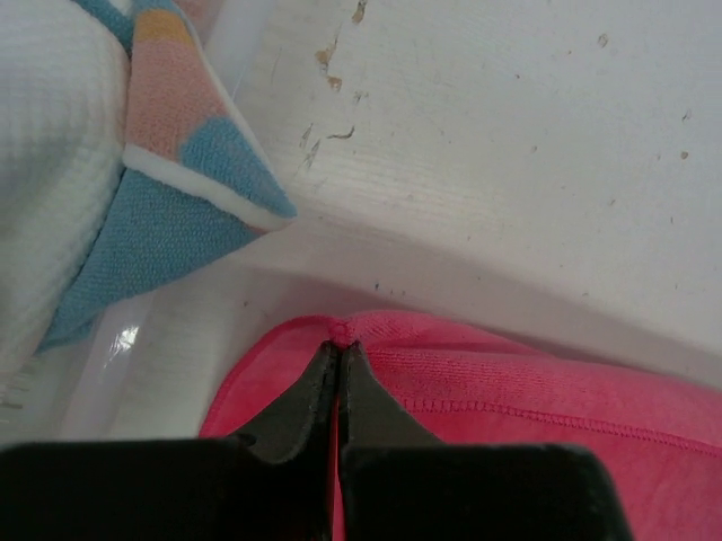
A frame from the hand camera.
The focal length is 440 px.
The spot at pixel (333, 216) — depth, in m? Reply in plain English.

The distance between the lens and the spot at pixel (333, 216) is 0.254 m.

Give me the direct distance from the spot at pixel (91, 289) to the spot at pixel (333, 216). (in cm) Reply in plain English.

The segment joining the spot at pixel (91, 289) and the spot at pixel (333, 216) has a length of 14.4 cm.

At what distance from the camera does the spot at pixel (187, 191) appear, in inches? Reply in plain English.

The distance between the lens and the spot at pixel (187, 191) is 4.6 in.

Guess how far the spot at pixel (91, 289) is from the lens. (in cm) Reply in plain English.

The spot at pixel (91, 289) sits 12.9 cm from the camera.

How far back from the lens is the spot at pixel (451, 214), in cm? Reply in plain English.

The estimated depth of the spot at pixel (451, 214) from the camera is 27.4 cm.

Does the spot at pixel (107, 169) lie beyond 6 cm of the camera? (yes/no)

Yes

